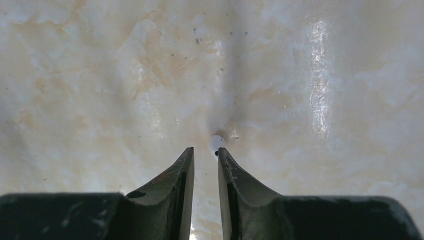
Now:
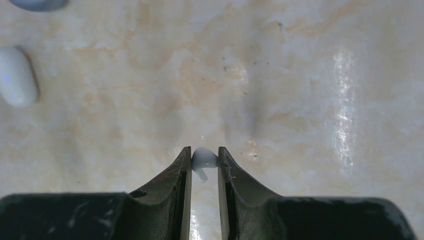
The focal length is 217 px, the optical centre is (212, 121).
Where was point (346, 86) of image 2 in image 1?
[333, 55]
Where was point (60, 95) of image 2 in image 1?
[4, 83]
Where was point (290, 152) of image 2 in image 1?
[274, 132]
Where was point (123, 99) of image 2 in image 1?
[82, 83]
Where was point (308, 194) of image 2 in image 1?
[294, 173]
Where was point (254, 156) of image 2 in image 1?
[236, 138]
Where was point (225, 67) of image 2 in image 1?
[198, 40]
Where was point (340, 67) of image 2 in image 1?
[326, 34]
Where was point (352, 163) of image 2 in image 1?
[338, 139]
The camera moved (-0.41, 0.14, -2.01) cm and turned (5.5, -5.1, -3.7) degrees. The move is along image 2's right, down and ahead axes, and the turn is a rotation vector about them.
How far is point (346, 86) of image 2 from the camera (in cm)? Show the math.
Same point in image 1: (333, 55)
Lens distortion: small
Corrected for the turn = (333, 55) rotated by (-5.5, 5.1, 3.7) degrees = (360, 83)
Disparity in x = 360 − 346 = 14 px
Pixels from centre = 360 − 212 = 148 px
Depth = (focal length × move right − pixels from centre × move ahead) ÷ disparity = (217 × (-0.41) − 148 × (-2.01)) ÷ 14 = (-88.97 − (-297.48)) ÷ 14 = 208.51 ÷ 14 = 14.9 cm
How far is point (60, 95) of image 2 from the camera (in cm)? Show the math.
Same point in image 1: (4, 83)
Lens distortion: small
Corrected for the turn = (4, 83) rotated by (-5.5, 5.1, 3.7) degrees = (43, 95)
Disparity in x = 43 − 60 = -17 px
Pixels from centre = 43 − 212 = -169 px
Depth = (focal length × move right − pixels from centre × move ahead) ÷ disparity = (217 × (-0.41) − (-169) × (-2.01)) ÷ (-17) = (-88.97 − 339.69) ÷ (-17) = -428.66 ÷ (-17) = 25.2 cm
